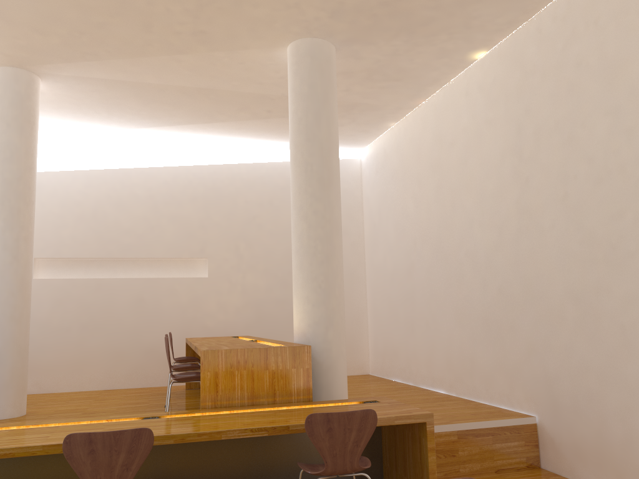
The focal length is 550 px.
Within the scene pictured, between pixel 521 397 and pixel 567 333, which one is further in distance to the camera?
pixel 521 397

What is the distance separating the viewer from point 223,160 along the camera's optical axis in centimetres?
777

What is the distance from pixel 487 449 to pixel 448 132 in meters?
3.06

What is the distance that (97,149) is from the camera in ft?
24.1

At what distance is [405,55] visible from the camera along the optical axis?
5.02 metres

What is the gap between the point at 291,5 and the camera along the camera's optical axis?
426cm

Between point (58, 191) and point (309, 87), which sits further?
point (58, 191)

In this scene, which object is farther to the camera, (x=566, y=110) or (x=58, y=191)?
(x=58, y=191)

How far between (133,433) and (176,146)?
5.65 m

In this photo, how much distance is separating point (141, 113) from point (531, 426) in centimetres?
520

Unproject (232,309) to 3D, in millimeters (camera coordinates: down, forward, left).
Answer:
(928, 7383, 1161)

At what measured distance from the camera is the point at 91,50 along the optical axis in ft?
16.3

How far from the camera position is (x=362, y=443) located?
286 centimetres

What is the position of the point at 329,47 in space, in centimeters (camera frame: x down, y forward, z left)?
(-166, 477, -8)

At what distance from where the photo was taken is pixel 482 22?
14.6ft

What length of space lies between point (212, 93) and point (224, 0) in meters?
1.80

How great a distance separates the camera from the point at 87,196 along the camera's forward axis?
7.11 m

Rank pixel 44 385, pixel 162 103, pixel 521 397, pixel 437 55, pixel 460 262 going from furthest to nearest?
pixel 44 385 > pixel 162 103 > pixel 460 262 > pixel 437 55 > pixel 521 397

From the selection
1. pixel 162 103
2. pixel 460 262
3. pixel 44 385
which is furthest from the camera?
pixel 44 385

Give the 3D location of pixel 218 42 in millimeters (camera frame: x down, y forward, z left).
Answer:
(-1710, 4806, 875)

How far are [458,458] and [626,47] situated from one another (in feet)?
9.82

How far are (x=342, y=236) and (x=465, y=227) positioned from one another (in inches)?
112

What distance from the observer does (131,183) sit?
287 inches
